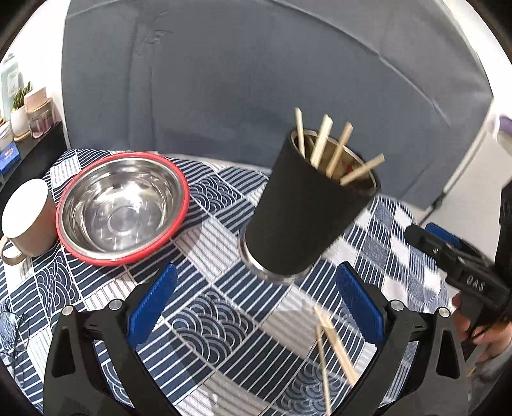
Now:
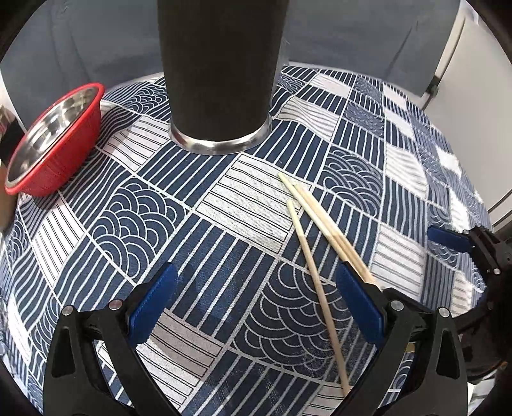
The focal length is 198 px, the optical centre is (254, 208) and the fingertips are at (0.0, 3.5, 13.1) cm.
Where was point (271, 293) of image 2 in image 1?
[298, 379]
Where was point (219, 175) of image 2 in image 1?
[277, 301]
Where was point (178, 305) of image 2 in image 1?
[245, 383]
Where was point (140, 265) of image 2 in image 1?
[219, 357]
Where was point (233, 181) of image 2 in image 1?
[286, 308]
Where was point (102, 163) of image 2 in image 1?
[176, 257]
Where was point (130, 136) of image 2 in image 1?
[202, 239]
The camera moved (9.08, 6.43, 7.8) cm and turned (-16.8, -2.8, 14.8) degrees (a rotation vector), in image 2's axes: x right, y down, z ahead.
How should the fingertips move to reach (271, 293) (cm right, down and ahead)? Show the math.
Same point in image 1: (298, 379)
Lens distortion: too large to triangulate
Depth ≈ 12.6 cm
Right of the camera ≈ 1.1 cm
Down from the camera ≈ 5.8 cm
Offset = (right, down, depth) − fingertips = (1.1, 5.8, 12.6) − (0.0, 3.5, 13.1) = (1.1, 2.3, -0.5) cm
Between the fingers? no
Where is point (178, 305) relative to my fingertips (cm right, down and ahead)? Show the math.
Same point in image 1: (245, 383)
Lens distortion: too large to triangulate
Depth ≈ 11.5 cm
Right of the camera ≈ -5.1 cm
Down from the camera ≈ 6.5 cm
Offset = (right, down, depth) − fingertips = (-5.1, 6.5, 11.5) − (0.0, 3.5, 13.1) = (-5.1, 3.0, -1.6) cm
Between the fingers? no
